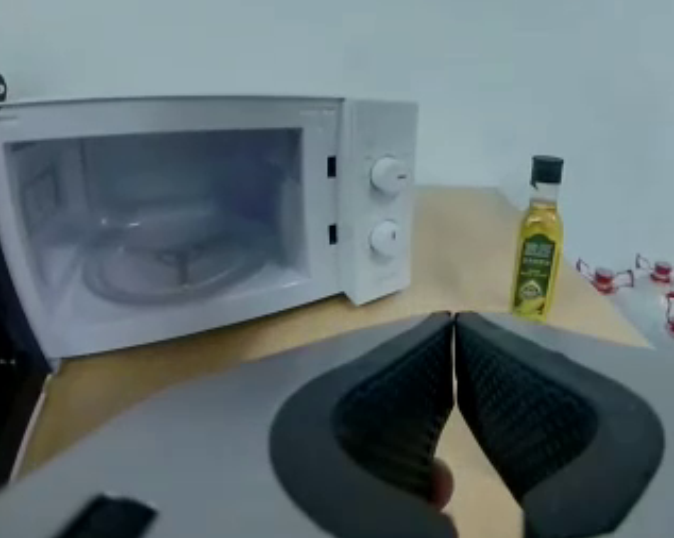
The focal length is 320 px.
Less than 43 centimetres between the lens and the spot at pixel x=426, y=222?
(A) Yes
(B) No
B
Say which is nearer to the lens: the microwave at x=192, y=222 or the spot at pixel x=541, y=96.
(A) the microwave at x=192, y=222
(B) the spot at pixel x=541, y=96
A
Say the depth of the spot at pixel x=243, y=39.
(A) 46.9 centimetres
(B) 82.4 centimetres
B
